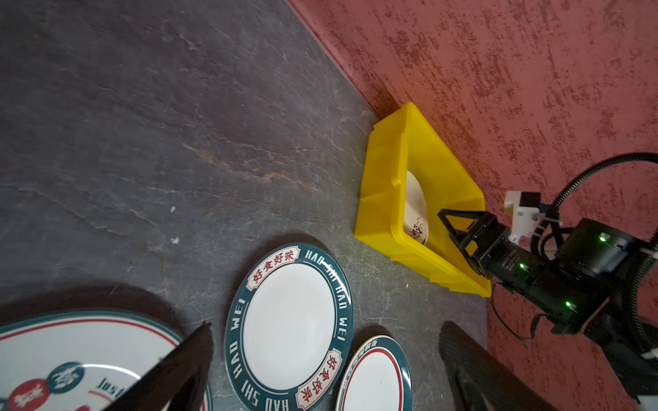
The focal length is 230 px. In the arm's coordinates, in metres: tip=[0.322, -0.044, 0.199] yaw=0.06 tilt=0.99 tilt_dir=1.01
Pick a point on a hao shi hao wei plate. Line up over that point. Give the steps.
Hao shi hao wei plate: at (291, 315)
Going straight down, the gripper lands at: (202, 300)
Offset right in the picture ~ 0.105 m
Offset up in the picture ~ -0.024 m
Picture right, in the arm's axes = (cos(yaw), sin(yaw)) = (cos(0.06), sin(0.06)) = (0.998, 0.060)
Picture up, in the arm's axes = (-sin(yaw), cos(yaw)) = (-0.060, 0.998)
Move = offset right * picture right + offset up * picture up = 0.105 * (0.998, 0.060) + (-0.024) * (-0.060, 0.998) = (0.106, -0.018) m
Target = tip + move = (0.322, -0.044) + (0.106, -0.018) = (0.428, -0.062) m
Length of the move = sqrt(0.106**2 + (-0.018)**2) = 0.108 m
Lined up before moving (within 0.02 m)? 0.108 >= 0.02, so no
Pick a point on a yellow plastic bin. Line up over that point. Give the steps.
Yellow plastic bin: at (405, 144)
Going straight down, the gripper lands at: (202, 300)
Offset right in the picture ~ 0.246 m
Offset up in the picture ~ 0.209 m
Picture right, in the arm's axes = (cos(yaw), sin(yaw)) = (cos(0.06), sin(0.06)) = (0.998, 0.060)
Picture up, in the arm's axes = (-sin(yaw), cos(yaw)) = (-0.060, 0.998)
Move = offset right * picture right + offset up * picture up = 0.246 * (0.998, 0.060) + 0.209 * (-0.060, 0.998) = (0.233, 0.223) m
Target = tip + move = (0.322, -0.044) + (0.233, 0.223) = (0.555, 0.179) m
Length of the move = sqrt(0.233**2 + 0.223**2) = 0.323 m
Lined up before moving (within 0.02 m)? 0.323 >= 0.02, so no
